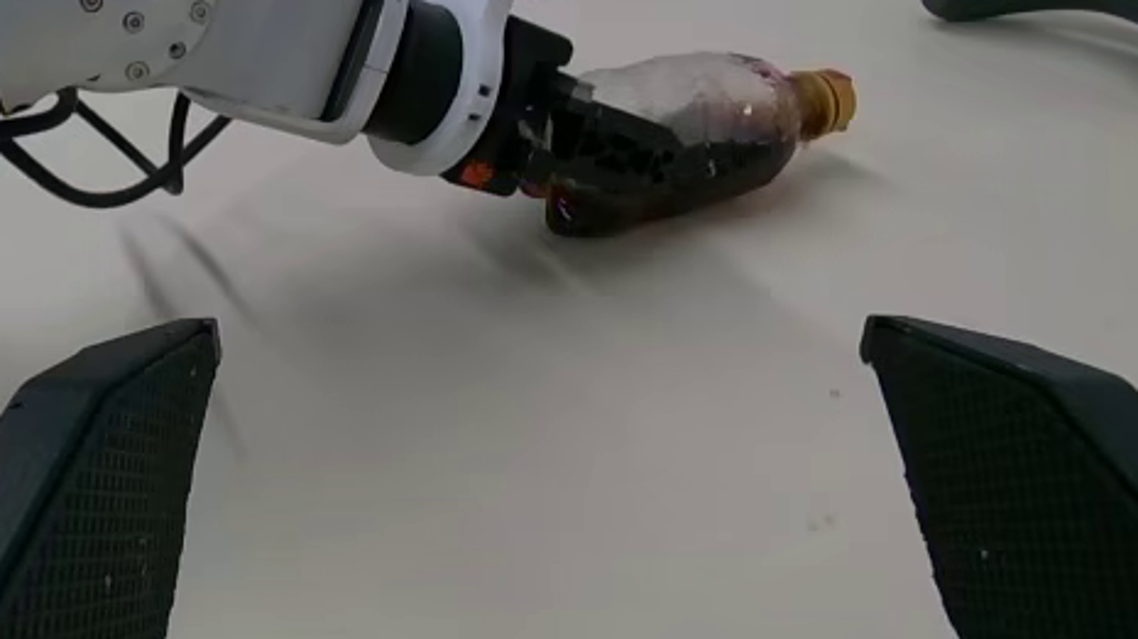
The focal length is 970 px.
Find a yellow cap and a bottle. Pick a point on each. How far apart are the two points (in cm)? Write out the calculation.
Yellow cap: at (825, 91), depth ≈ 41.2 cm
Bottle: at (728, 104), depth ≈ 37.6 cm
Difference across the image ≈ 5.4 cm
Depth difference = 41.2 - 37.6 = 3.6 cm
Straight-line distance = sqrt(difference across the image^2 + depth difference^2) = sqrt(5.4^2 + 3.6^2) = 6.5 cm
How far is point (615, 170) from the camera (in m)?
0.348
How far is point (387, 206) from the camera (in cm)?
39.8
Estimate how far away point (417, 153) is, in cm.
30.9
